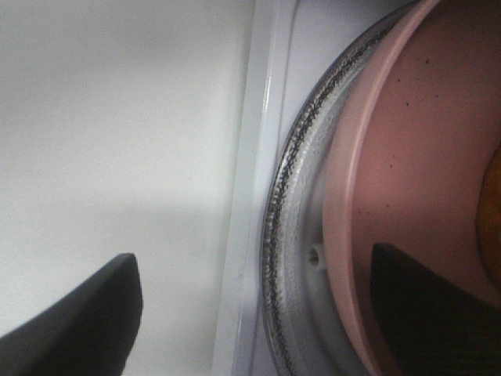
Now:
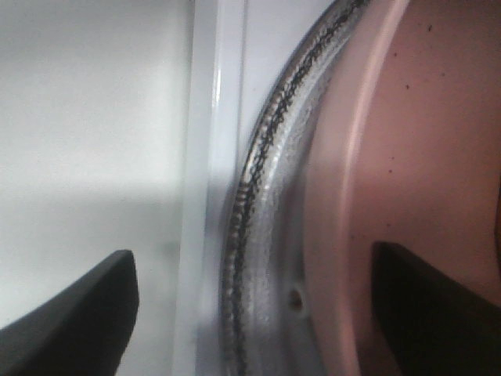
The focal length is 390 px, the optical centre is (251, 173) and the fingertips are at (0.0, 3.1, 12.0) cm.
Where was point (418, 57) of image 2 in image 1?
[416, 83]
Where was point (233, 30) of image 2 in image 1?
[281, 49]
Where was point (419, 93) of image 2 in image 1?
[417, 109]
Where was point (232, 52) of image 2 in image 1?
[279, 68]
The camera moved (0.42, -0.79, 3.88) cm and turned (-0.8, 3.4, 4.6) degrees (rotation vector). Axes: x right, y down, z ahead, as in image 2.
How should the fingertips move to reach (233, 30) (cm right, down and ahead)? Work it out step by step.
Match in image 1: (281, 49)
Lens distortion: small
With the camera's turn undone = (281, 49) rotated by (0.8, -3.4, -4.6) degrees = (248, 42)
Parallax in x = 248 - 233 = 15 px
Pixels from centre = 248 - 251 = -3 px
Depth = (focal length * move right - pixels from centre * move ahead) / parallax = (390 * 0.42 - (-3) * 3.88) / 15 = (163.8 - (-11.64)) / 15 = 175.44 / 15 = 11.7 cm
Right of the camera = (x - centre x) * depth / focal length = (233 - 251) * 11.7 / 390 = -0.5 cm
Down from the camera = (y - centre y) * depth / focal length = (30 - 173) * 11.7 / 390 = -4.3 cm
From the fingertips = (right, down, depth) - fingertips = (-0.5, -4.3, 11.7) - (0.0, 3.1, 12.0) = (-0.5, -7.4, -0.3) cm
Between the fingers? no
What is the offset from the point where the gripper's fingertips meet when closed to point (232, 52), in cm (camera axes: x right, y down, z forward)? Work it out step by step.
Match in image 1: (279, 68)
Lens distortion: small
With the camera's turn undone = (279, 68) rotated by (0.8, -3.4, -4.6) degrees = (247, 61)
Parallax in x = 247 - 232 = 15 px
Pixels from centre = 247 - 251 = -4 px
Depth = (focal length * move right - pixels from centre * move ahead) / parallax = (390 * 0.42 - (-4) * 3.88) / 15 = (163.8 - (-15.52)) / 15 = 179.32 / 15 = 12.0 cm
Right of the camera = (x - centre x) * depth / focal length = (232 - 251) * 12.0 / 390 = -0.6 cm
Down from the camera = (y - centre y) * depth / focal length = (52 - 173) * 12.0 / 390 = -3.7 cm
From the fingertips = (right, down, depth) - fingertips = (-0.6, -3.7, 12.0) - (0.0, 3.1, 12.0) = (-0.6, -6.8, 0.0) cm
Between the fingers? no
